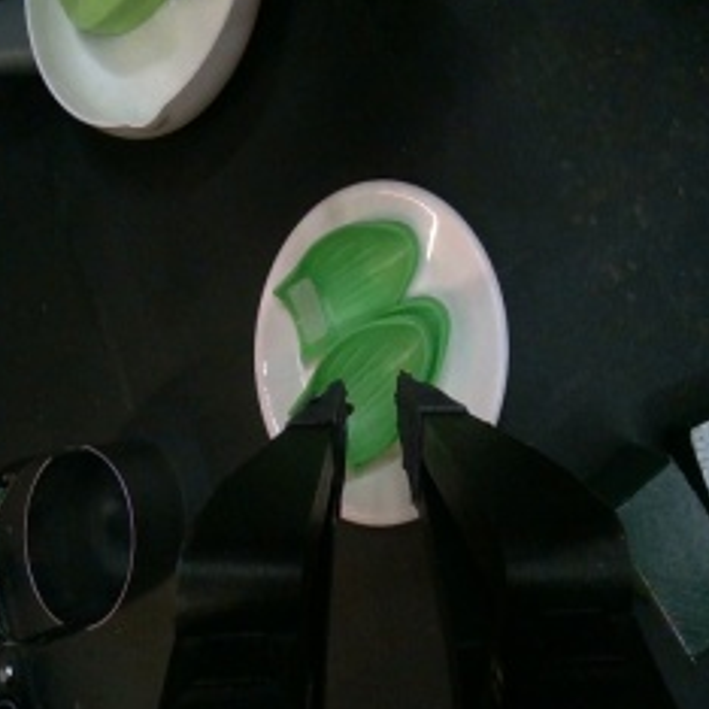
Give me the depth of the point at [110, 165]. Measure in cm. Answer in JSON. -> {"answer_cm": 23.8}
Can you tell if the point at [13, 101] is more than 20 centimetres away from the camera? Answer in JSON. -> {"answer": true}
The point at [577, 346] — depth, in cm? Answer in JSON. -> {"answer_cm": 17.5}
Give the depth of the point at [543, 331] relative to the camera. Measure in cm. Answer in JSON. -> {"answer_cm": 17.8}
